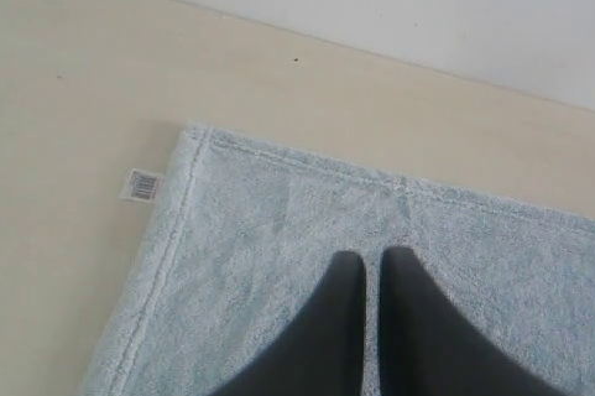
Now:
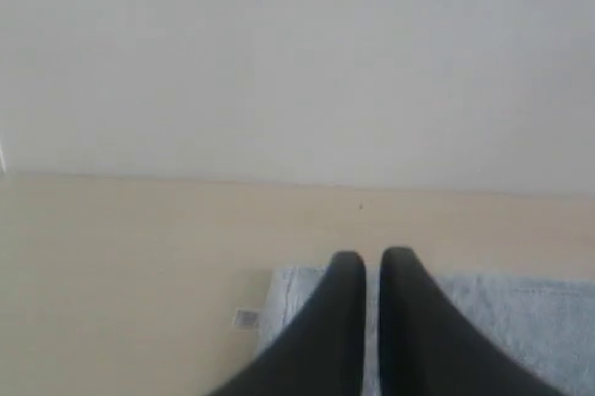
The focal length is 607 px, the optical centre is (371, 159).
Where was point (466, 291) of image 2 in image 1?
[387, 193]
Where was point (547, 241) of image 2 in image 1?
[482, 142]
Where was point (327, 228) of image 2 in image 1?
[252, 81]
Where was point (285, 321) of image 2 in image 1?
[187, 199]
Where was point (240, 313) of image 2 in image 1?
[135, 177]
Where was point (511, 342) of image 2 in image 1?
[419, 259]
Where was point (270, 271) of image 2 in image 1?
[178, 127]
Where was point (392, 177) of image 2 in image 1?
[337, 29]
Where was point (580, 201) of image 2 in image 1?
[528, 97]
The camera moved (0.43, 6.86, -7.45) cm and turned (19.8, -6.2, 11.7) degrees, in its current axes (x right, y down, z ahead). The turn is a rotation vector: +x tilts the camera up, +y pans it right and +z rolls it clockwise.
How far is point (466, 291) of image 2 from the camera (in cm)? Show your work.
In image 1: (387, 193)
Lens distortion: small
With the camera's turn undone = (387, 193) rotated by (-19.8, 6.2, -11.7) degrees = (488, 405)
Parallax in y = 405 - 291 = 114 px
Pixels from centre = 405 - 159 = 246 px
Depth = (focal length · move down - pixels from centre · move ahead) / parallax = (607 · 6.86 - 246 · (-7.45)) / 114 = (4164.02 - (-1832.7)) / 114 = 5996.72 / 114 = 52.6 cm
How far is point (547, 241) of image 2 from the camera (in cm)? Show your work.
In image 1: (482, 142)
Lens distortion: small
With the camera's turn undone = (482, 142) rotated by (-19.8, 6.2, -11.7) degrees = (575, 328)
Parallax in y = 328 - 241 = 87 px
Pixels from centre = 328 - 159 = 169 px
Depth = (focal length · move down - pixels from centre · move ahead) / parallax = (607 · 6.86 - 169 · (-7.45)) / 87 = (4164.02 - (-1259.05)) / 87 = 5423.07 / 87 = 62.3 cm
